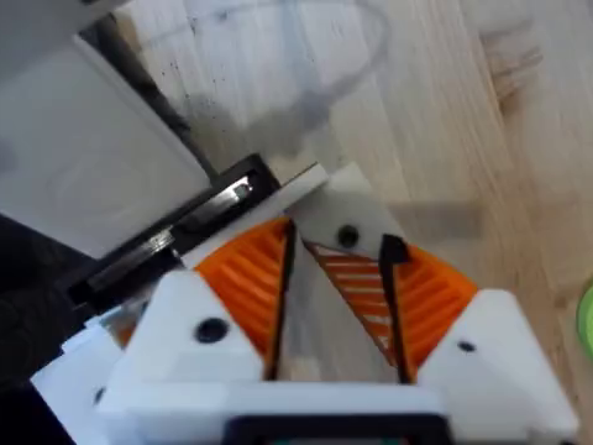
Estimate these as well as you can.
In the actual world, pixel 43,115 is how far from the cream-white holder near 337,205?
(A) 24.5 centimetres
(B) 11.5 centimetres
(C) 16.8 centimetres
B
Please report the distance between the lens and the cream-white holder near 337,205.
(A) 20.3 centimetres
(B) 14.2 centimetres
A
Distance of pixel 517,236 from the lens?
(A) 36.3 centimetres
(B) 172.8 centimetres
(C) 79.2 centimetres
A
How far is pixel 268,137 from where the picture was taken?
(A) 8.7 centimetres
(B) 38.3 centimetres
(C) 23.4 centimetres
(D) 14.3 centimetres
B
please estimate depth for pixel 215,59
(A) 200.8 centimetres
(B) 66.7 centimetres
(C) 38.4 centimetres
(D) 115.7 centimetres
C
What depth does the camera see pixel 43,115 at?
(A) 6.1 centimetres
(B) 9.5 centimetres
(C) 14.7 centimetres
C
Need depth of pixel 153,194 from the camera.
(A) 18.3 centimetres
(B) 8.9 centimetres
A
